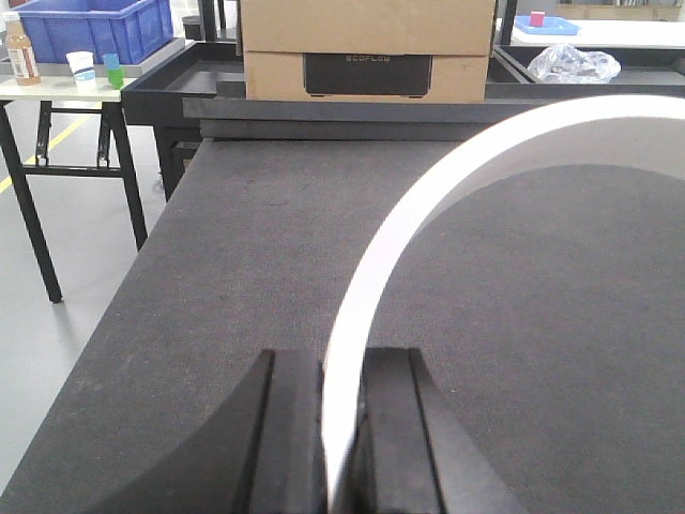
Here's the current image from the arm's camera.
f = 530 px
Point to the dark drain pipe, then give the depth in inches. No dark drain pipe in this image
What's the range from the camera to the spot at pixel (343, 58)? 38.3 in
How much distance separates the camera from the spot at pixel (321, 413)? 3.4 in
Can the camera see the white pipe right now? Yes
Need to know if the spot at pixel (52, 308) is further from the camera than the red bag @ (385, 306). Not visible
